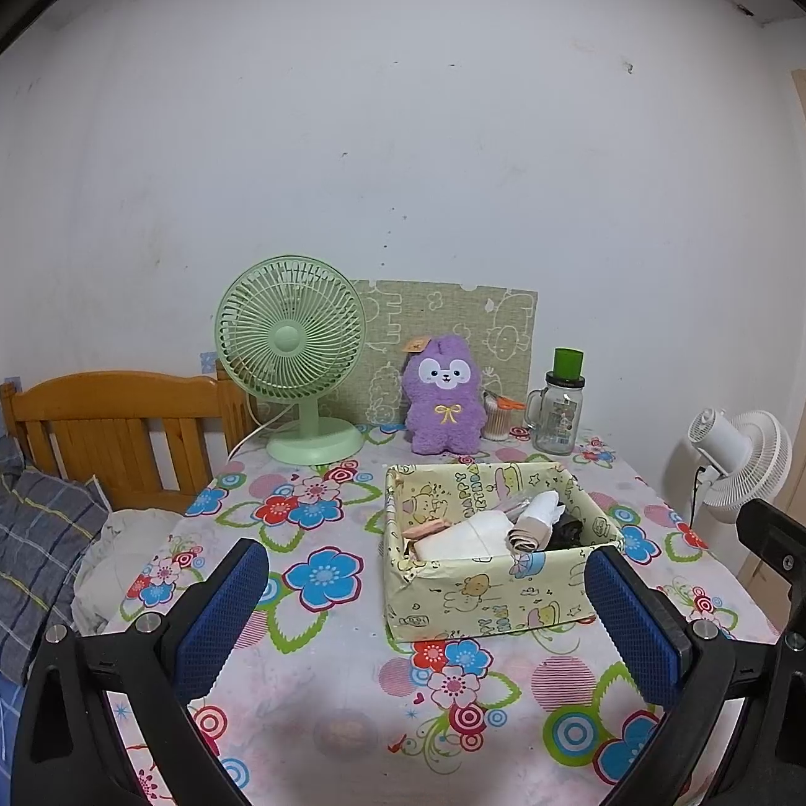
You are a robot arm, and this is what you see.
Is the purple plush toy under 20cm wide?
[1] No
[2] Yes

2

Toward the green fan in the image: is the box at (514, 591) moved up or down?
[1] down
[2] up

2

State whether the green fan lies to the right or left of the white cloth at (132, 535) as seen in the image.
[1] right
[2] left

1

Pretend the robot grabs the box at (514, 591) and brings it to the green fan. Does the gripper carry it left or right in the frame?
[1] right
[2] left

2

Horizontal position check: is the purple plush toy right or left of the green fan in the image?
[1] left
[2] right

2

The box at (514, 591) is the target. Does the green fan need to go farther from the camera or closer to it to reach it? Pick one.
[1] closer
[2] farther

1

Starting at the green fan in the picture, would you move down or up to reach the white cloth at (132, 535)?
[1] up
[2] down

2

